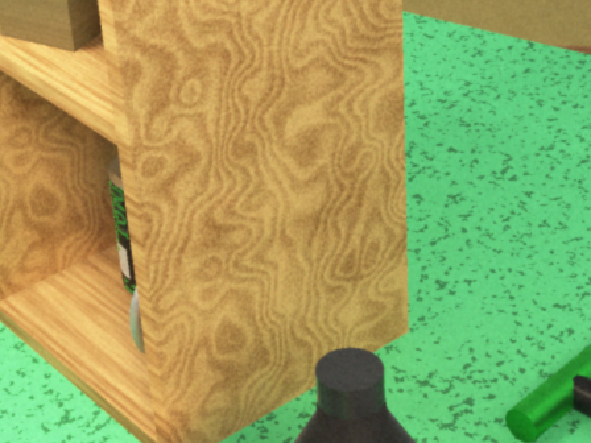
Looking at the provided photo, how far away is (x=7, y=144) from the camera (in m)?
1.190

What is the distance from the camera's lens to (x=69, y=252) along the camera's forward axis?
1275 mm

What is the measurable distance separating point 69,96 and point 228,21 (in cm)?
11.4

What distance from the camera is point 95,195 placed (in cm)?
126.9

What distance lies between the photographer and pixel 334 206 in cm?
109.5

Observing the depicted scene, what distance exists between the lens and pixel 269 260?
1.074 metres

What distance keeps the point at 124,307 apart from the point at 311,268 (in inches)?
7.66

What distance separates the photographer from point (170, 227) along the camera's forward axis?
100.0 cm

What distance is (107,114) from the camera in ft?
3.175

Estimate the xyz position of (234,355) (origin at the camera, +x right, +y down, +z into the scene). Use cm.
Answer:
(-4.2, 9.2, 109.0)

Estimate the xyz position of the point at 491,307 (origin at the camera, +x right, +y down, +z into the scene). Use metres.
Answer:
(0.152, 0.067, 1.231)

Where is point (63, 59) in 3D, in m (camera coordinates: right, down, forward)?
(-0.152, -0.106, 1.030)

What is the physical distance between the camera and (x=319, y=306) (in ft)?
3.705

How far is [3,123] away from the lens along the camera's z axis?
1.179m
